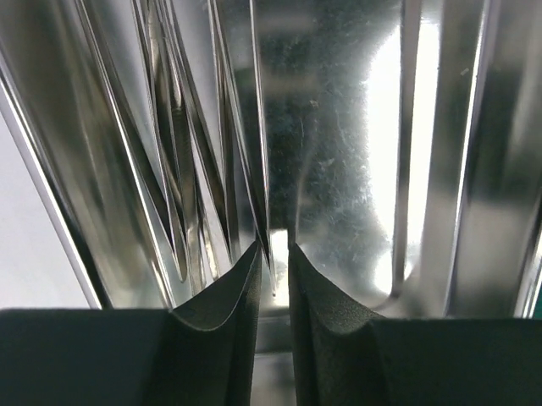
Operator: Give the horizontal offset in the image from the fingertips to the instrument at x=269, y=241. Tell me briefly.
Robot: Approximately 0.002 m left.
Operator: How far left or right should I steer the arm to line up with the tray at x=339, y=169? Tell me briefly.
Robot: Something like 0.027 m right.
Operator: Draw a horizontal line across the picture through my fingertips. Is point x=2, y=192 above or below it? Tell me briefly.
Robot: In the picture, point x=2, y=192 is above the fingertips.
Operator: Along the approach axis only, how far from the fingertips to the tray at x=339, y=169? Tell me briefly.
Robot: Roughly 0.021 m.
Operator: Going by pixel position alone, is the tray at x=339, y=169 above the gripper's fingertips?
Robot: Yes.
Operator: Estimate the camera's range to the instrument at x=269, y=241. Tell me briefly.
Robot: 0.154 m from the camera.
